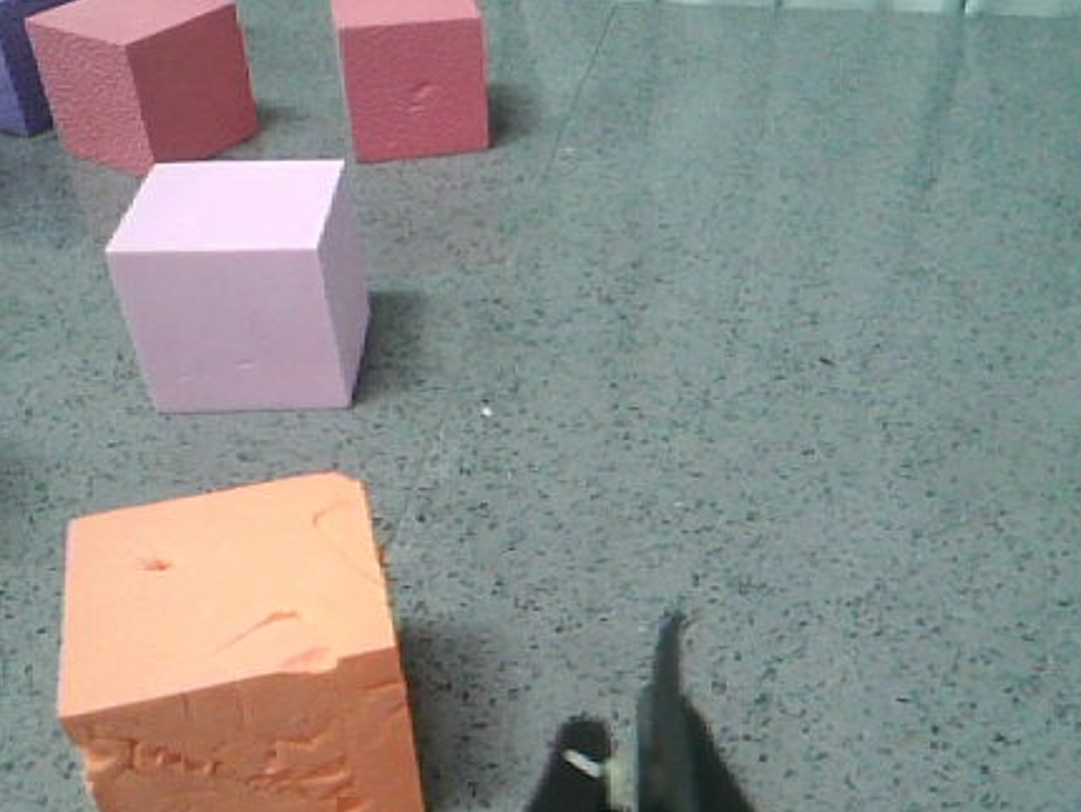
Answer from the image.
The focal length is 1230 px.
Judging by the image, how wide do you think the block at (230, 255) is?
8 cm.

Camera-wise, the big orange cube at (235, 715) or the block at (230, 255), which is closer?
The big orange cube.

